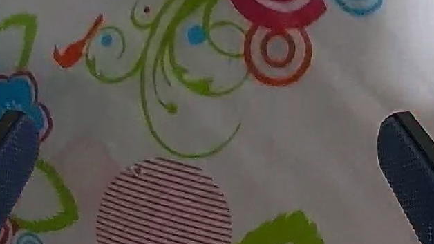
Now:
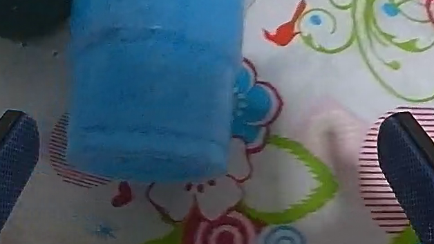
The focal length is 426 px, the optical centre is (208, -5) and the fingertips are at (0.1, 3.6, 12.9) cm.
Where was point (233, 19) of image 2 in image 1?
out of view
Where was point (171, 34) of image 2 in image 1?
out of view
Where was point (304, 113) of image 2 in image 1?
[66, 141]
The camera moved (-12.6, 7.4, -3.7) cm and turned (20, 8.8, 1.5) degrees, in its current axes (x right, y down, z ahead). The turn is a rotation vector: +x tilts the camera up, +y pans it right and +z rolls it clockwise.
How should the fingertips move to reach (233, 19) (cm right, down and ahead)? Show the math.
Match in image 1: out of view, so can't triangulate
Depth: about 14.1 cm
Right of the camera = (x - centre x) * depth / focal length = (233 - 208) * 14.1 / 426 = 0.8 cm
Down from the camera = (y - centre y) * depth / focal length = (19 - (-5)) * 14.1 / 426 = 0.8 cm
Offset = (right, down, depth) - fingertips = (0.8, 0.8, 14.1) - (0.1, 3.6, 12.9) = (0.7, -2.8, 1.2) cm
Between the fingers? no
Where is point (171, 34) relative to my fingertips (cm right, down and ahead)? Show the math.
Match in image 1: out of view, so can't triangulate
Depth: about 12.4 cm
Right of the camera = (x - centre x) * depth / focal length = (171 - 208) * 12.4 / 426 = -1.1 cm
Down from the camera = (y - centre y) * depth / focal length = (34 - (-5)) * 12.4 / 426 = 1.1 cm
Offset = (right, down, depth) - fingertips = (-1.1, 1.1, 12.4) - (0.1, 3.6, 12.9) = (-1.2, -2.5, -0.5) cm
Between the fingers? no
